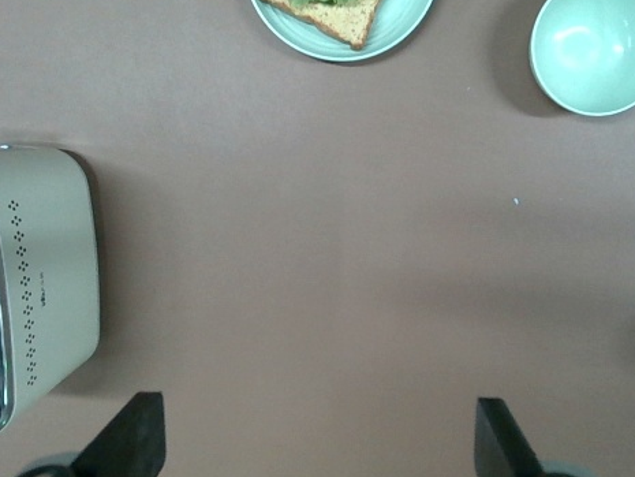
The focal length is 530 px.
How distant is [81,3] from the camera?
56.7cm

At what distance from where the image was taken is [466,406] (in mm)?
618

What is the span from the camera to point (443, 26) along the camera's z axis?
53.9 cm

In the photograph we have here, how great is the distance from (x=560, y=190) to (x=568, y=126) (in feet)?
0.228

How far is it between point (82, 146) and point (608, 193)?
580 mm

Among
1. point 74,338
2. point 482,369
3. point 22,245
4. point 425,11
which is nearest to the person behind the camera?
point 22,245

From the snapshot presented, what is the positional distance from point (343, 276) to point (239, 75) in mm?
246

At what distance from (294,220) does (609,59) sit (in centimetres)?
37.3

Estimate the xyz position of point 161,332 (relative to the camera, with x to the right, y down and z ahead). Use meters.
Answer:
(-0.180, 0.109, 0.631)

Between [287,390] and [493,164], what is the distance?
0.351 m

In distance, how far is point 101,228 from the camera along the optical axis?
612 millimetres

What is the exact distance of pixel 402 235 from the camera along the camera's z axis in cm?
58.6

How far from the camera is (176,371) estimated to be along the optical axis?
2.096 ft

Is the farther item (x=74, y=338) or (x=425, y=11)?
(x=74, y=338)

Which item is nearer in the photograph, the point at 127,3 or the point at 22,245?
the point at 22,245

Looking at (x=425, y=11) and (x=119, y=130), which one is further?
(x=119, y=130)

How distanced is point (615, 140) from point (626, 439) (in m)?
0.355

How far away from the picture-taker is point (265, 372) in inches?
24.81

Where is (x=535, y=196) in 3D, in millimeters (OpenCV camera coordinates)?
(240, -46, 564)

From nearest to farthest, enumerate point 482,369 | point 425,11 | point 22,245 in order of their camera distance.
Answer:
point 22,245 < point 425,11 < point 482,369

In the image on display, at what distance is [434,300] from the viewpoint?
0.596 meters

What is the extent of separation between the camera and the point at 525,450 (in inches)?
4.73

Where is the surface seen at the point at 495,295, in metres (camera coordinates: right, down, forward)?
(0.202, 0.065, 0.590)
